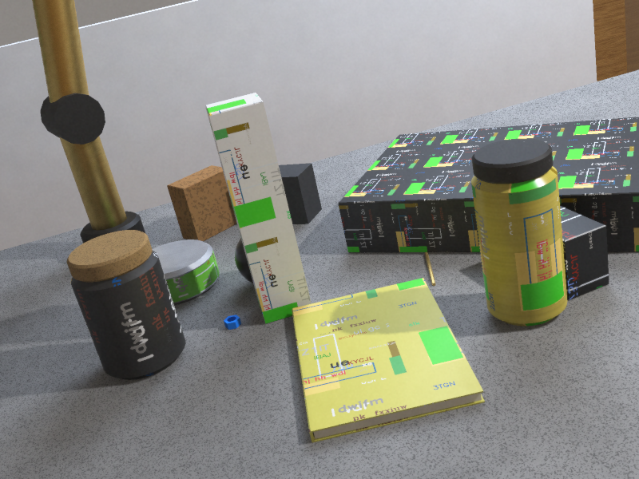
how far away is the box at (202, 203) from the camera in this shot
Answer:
I'd estimate 84.4cm.
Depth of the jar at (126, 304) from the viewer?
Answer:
Close to 57.7cm.
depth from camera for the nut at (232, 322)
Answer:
The camera is 65.1cm from the nut at (232, 322).
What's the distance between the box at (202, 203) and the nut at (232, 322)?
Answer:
Around 23.1cm.
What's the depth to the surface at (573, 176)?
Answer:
It's 66.5cm away.
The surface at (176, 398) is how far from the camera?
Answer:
Maybe 57.2cm.
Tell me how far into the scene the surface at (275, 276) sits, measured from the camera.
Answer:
Somewhere near 63.5cm.
